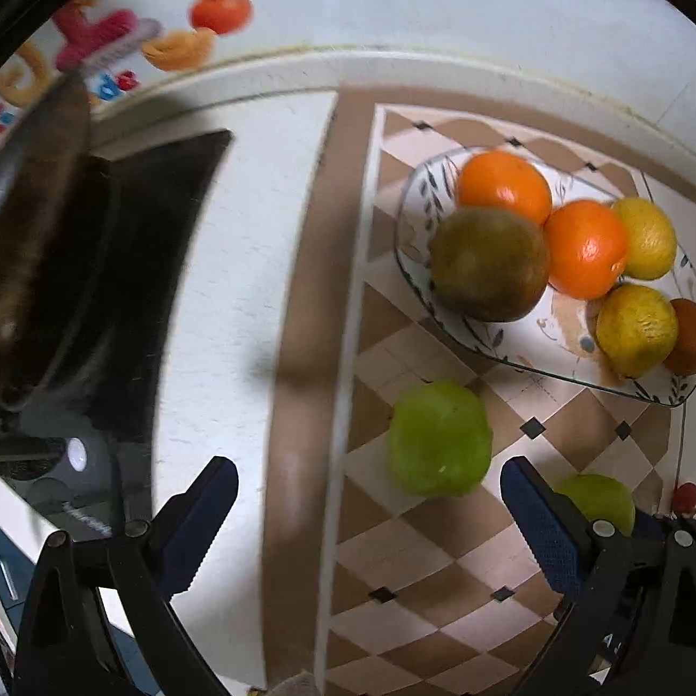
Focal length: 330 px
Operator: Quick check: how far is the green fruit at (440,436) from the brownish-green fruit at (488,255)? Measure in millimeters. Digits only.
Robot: 87
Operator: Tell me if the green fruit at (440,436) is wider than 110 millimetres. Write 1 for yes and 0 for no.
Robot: 0
